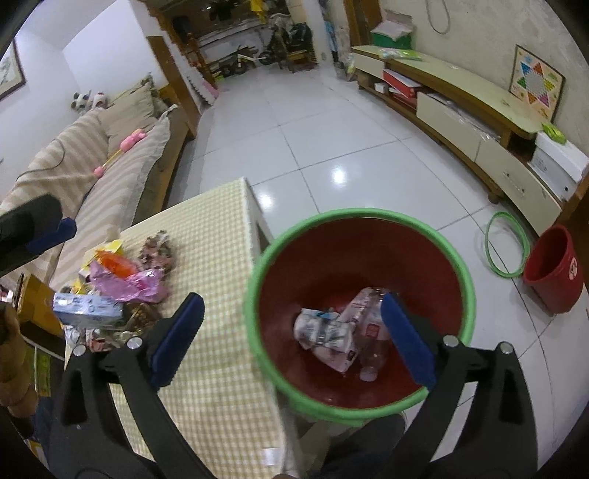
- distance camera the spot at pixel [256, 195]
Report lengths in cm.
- 110.0 cm.
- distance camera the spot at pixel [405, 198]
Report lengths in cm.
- 86.6 cm.
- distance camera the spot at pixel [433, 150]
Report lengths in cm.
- 99.8 cm.
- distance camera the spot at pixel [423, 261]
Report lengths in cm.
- 26.0 cm.
